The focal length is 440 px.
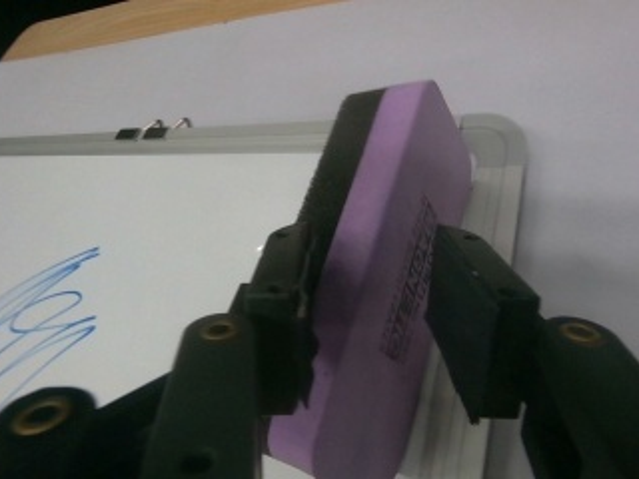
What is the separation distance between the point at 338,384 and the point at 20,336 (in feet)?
0.706

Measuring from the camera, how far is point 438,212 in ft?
0.417

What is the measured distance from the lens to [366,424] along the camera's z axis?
0.303 ft

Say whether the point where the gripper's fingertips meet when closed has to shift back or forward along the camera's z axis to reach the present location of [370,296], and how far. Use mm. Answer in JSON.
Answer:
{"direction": "back", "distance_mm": 21}

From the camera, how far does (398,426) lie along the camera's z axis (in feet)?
0.371

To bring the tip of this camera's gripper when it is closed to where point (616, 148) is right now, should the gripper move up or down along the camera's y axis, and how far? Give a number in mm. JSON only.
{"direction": "up", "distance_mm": 39}

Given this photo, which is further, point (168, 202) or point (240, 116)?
point (240, 116)

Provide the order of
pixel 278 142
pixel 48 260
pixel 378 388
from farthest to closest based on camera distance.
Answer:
pixel 48 260 > pixel 278 142 > pixel 378 388

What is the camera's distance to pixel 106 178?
0.263 m

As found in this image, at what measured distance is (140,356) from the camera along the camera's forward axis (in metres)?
0.190

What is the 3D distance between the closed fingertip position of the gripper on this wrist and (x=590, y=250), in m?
0.084

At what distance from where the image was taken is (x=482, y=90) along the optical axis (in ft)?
0.633

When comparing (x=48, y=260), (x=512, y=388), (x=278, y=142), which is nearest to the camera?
(x=512, y=388)

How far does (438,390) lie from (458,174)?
0.072m

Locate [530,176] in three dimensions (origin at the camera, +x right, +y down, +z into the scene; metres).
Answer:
(0.080, -0.024, 0.163)

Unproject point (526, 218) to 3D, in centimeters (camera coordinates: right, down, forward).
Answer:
(7.5, -0.8, 15.5)

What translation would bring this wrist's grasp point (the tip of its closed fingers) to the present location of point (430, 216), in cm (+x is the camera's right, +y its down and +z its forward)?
(1.9, -1.3, 0.8)

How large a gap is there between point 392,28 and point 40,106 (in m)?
0.309

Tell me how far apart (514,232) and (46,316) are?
22.6 cm

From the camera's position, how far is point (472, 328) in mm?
79

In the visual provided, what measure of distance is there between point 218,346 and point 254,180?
0.504ft

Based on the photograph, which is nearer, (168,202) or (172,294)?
(172,294)

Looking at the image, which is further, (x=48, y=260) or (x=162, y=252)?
(x=48, y=260)

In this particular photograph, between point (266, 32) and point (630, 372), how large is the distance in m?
0.291

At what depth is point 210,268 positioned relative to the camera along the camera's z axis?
197 mm

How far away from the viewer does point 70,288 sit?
22.9 centimetres

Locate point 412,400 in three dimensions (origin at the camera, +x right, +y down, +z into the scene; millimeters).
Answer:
(28, 48, 128)
